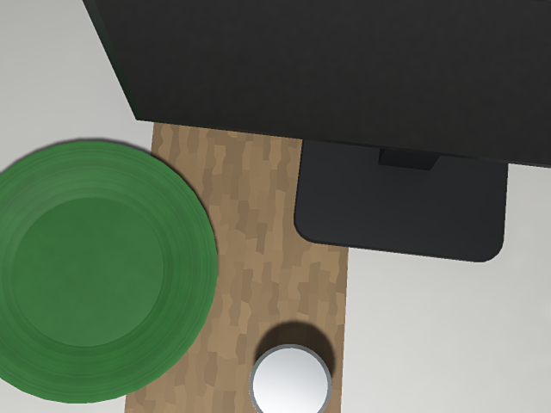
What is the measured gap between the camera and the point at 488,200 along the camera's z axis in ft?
3.037

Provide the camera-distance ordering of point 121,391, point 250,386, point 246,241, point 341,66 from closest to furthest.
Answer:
point 341,66 < point 250,386 < point 121,391 < point 246,241

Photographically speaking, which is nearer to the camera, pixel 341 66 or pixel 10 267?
pixel 341 66

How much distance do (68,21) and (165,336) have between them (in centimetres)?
36.8

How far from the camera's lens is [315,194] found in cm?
92.5

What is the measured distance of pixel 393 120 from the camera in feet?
2.500

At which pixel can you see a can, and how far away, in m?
[290, 381], 0.784 m

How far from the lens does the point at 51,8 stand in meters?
0.983

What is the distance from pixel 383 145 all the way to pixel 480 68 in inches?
8.32

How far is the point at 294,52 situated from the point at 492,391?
1.443 ft

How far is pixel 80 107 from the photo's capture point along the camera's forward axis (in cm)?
95.7

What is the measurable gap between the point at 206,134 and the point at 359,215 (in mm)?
186

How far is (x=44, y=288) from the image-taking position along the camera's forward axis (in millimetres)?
907

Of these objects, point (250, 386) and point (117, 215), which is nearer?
point (250, 386)

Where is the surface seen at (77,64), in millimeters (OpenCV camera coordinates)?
(-216, -156, 968)

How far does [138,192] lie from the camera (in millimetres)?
925

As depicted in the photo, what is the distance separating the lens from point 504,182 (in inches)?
36.63

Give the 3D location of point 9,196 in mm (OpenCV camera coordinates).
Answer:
(-276, -10, 917)
